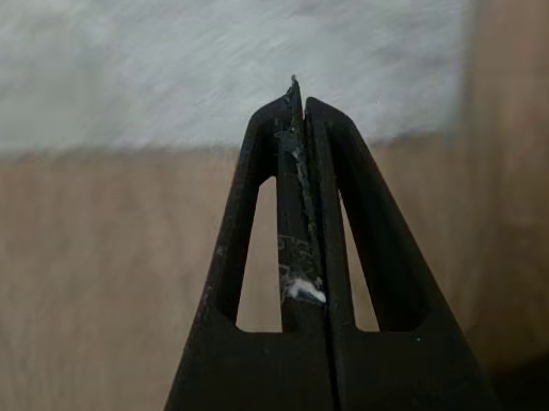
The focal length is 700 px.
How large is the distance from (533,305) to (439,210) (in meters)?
0.120

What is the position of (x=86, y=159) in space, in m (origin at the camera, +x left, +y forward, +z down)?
(0.136, 0.497, -0.034)

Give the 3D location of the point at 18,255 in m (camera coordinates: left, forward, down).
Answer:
(0.200, 0.538, 0.038)

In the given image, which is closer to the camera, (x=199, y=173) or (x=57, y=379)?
(x=199, y=173)

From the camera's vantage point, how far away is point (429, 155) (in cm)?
50.4

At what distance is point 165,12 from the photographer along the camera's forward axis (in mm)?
438

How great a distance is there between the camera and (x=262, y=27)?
441 mm

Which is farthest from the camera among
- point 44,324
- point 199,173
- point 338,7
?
point 44,324

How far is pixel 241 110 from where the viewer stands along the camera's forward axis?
465mm

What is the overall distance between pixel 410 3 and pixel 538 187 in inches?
6.98

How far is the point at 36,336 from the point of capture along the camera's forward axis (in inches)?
22.69

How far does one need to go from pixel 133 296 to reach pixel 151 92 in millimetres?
179

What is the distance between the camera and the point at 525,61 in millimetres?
471

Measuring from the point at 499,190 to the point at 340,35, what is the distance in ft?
0.570

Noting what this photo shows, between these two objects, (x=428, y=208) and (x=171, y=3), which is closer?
(x=171, y=3)

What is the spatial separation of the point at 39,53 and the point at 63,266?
17.5 cm

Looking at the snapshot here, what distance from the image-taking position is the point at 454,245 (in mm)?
541

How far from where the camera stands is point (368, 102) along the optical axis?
1.512 feet

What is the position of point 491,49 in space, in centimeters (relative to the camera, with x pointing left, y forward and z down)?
(-14.6, 46.7, -10.5)

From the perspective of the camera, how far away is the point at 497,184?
20.31 inches

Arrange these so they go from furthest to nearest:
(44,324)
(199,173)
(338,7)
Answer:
1. (44,324)
2. (199,173)
3. (338,7)

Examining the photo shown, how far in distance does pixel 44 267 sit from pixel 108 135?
0.134m
